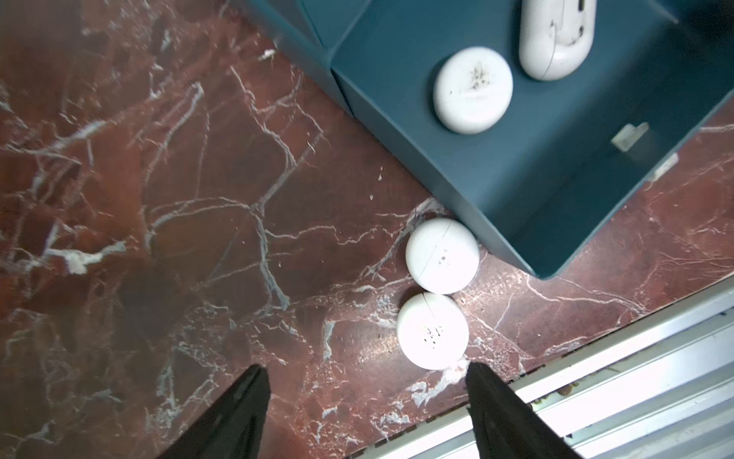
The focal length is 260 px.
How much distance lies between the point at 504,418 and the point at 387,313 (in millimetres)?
132

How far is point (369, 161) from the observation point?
198mm

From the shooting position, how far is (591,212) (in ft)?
0.422

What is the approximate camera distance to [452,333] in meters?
0.173

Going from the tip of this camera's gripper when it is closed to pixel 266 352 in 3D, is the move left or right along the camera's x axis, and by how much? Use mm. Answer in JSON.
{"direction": "left", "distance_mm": 83}

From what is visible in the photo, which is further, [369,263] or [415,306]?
[369,263]

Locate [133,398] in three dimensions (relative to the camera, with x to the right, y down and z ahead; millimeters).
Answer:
(-213, 146, 235)

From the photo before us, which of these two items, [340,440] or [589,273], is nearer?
[589,273]

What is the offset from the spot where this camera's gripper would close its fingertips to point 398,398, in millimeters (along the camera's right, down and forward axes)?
(25, 74, 105)

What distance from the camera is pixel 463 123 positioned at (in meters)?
0.168

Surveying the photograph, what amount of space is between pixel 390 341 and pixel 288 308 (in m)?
0.085

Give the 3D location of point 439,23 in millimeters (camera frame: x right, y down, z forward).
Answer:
(53, -138, 184)

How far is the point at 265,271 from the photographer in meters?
0.212

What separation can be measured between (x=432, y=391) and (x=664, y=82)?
25.4 cm

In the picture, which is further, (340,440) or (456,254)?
(340,440)

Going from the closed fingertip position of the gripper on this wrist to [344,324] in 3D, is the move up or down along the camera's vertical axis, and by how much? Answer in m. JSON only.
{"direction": "down", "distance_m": 0.021}

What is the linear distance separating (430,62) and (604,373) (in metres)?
0.240

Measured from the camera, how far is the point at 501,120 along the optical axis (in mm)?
180

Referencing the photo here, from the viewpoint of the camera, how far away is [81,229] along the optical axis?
9.32 inches

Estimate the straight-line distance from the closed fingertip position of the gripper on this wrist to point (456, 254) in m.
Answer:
0.102

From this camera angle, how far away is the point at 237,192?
214mm

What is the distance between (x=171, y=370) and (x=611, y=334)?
35.2 cm

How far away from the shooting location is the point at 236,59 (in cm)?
21.1

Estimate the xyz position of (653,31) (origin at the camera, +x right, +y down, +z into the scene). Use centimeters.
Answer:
(18.8, -12.1, 16.8)

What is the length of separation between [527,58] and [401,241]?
0.138 metres
